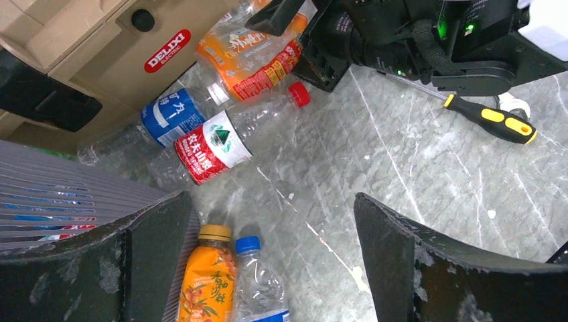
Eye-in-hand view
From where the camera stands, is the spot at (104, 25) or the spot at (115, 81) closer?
The spot at (104, 25)

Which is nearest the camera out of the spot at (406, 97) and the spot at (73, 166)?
The spot at (73, 166)

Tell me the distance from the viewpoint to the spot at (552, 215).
About 33.3cm

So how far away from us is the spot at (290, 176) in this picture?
About 39.4cm

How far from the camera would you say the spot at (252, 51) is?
About 38.6cm

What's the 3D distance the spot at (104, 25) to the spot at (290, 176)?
About 26.4cm

